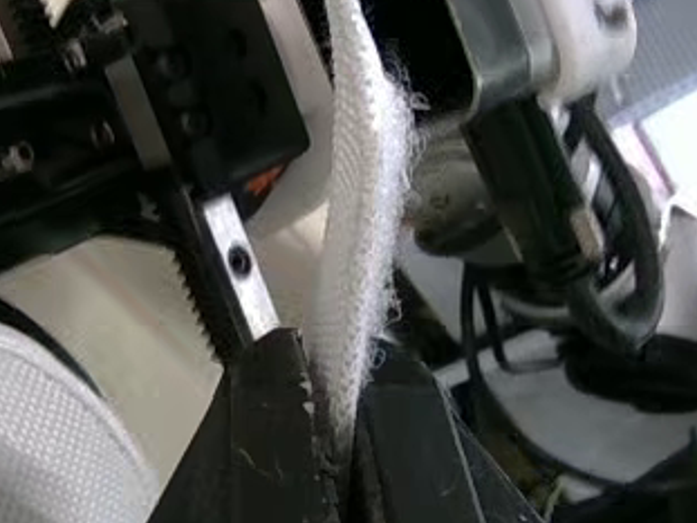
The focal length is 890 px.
Weighing pixel <214, 485> against pixel <110, 54> for camera distance, the nearer is pixel <214, 485>.
Along the camera's viewing axis, pixel <505, 54> is 11.9 centimetres out.
Pixel <415, 423> lies at roughly 7.2 centimetres from the camera.
The actual distance between pixel <99, 340> and pixel <214, 485> is close to 14.4 centimetres.
The picture puts pixel <99, 340> at a depth of 20.3 centimetres.
